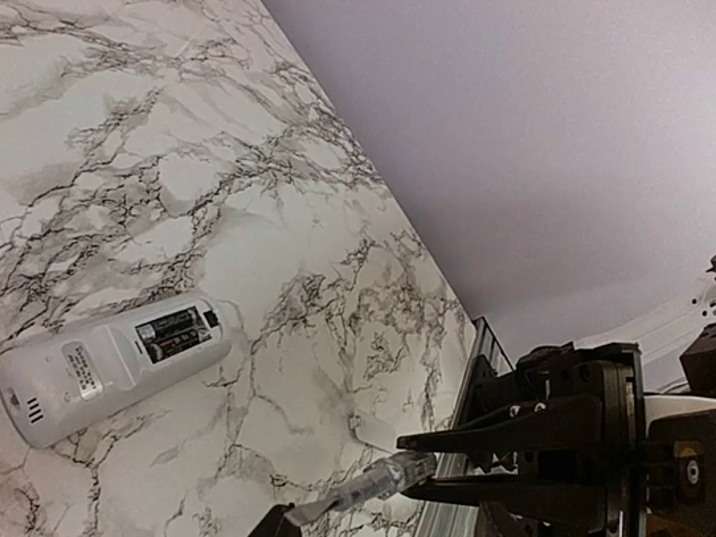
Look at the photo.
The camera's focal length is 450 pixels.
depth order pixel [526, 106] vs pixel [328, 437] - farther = pixel [526, 106]
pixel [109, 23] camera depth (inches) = 12.7
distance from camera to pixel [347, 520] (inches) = 10.9
